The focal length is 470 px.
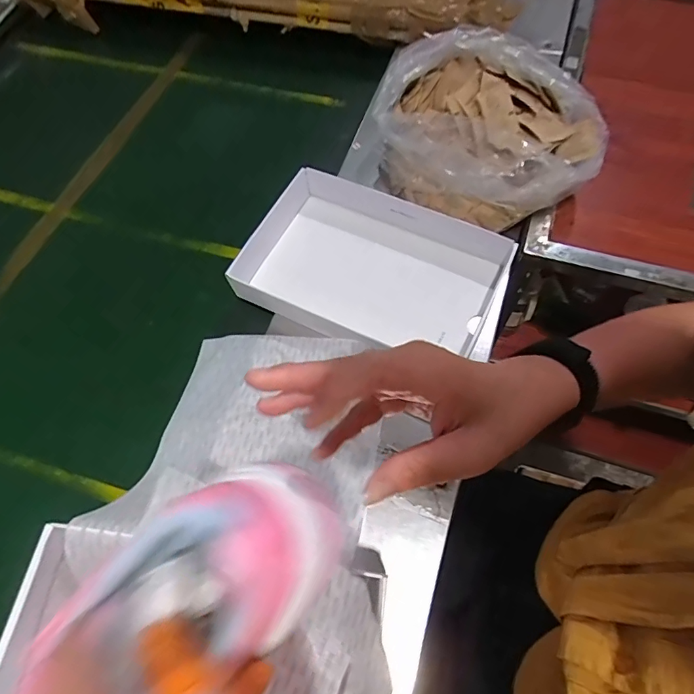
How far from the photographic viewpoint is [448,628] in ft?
1.828

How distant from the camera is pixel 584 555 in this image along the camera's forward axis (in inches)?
14.47

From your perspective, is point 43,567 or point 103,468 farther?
point 103,468

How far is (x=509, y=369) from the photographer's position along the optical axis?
277 millimetres

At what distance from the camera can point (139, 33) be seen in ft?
3.126

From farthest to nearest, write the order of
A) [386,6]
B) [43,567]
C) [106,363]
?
[386,6], [106,363], [43,567]

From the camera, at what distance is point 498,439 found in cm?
24.2

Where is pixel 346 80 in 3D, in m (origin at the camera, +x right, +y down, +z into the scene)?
(-0.001, -0.512, 0.900)

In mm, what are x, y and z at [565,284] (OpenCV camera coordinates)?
(412, -118, 886)

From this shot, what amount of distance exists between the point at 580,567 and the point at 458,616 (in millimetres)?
259

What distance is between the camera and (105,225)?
71.9 centimetres

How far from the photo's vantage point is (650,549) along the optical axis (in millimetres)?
294

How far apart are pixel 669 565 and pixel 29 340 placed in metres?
0.719

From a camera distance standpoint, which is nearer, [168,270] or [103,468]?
[103,468]

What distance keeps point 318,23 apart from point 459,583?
91.2 centimetres

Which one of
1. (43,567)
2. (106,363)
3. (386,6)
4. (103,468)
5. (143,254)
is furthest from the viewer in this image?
(386,6)

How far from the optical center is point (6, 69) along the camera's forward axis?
96.9cm

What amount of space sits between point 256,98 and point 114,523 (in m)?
0.707

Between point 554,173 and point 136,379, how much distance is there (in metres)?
0.561

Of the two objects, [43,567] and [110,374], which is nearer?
[43,567]

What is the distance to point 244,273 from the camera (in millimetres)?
570

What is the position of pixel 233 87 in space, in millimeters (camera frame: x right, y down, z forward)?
(-192, -438, 791)

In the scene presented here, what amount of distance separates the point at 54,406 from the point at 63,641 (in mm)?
491
